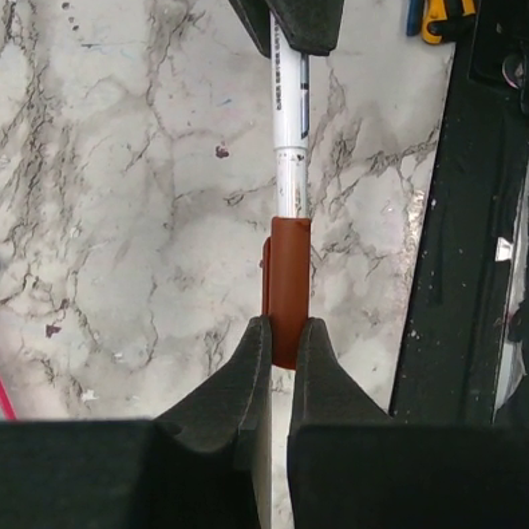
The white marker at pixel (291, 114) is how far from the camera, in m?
Approx. 0.138 m.
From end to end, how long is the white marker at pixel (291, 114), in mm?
Approx. 45 mm.
